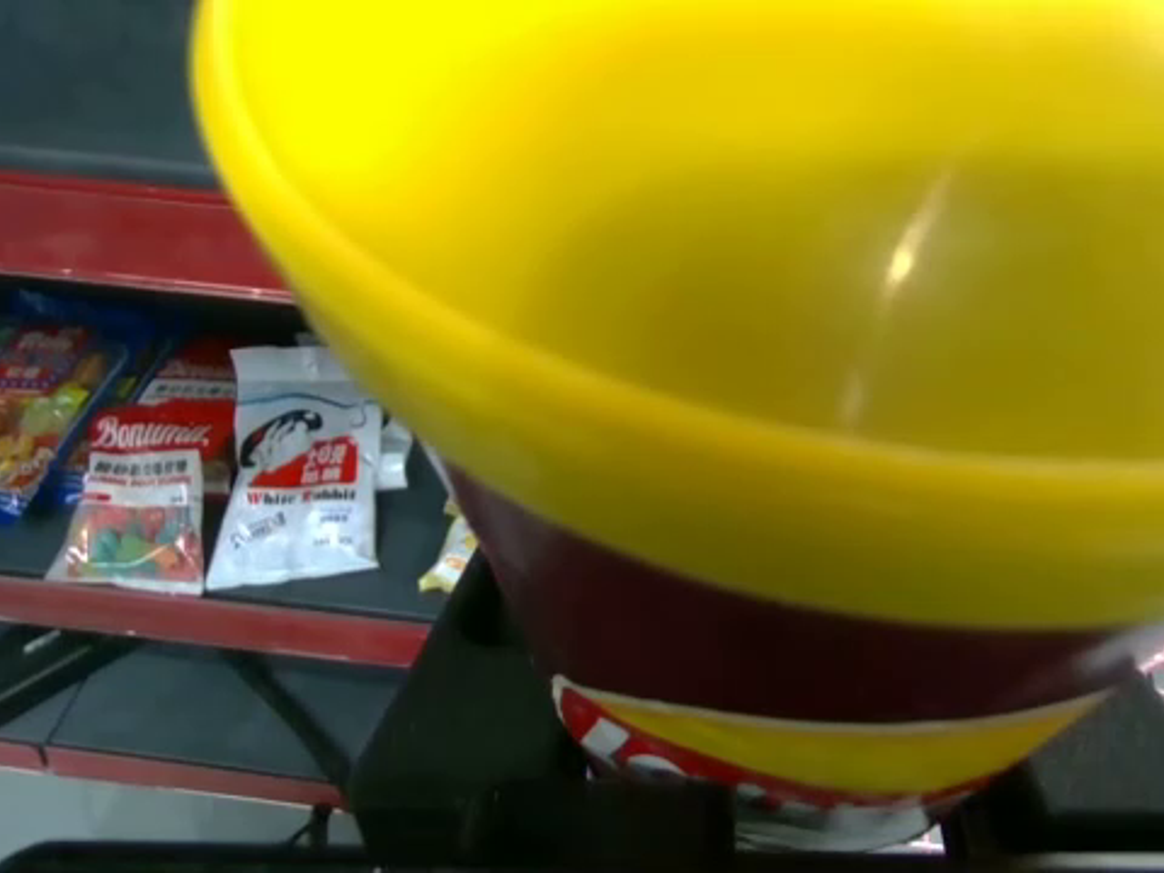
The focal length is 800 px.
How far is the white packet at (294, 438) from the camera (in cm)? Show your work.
Physical span ≈ 20.7 cm
Edge pixels: (292, 577), (296, 347)
Span in the image = sqrt((296 - 292)^2 + (577 - 347)^2) = 230 px
Depth = focal length * physical span / span in the image = 800 * 20.7 / 230 = 72.0 cm
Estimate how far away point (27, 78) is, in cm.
34.2
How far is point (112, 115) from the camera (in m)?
0.325
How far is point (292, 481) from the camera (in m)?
0.671
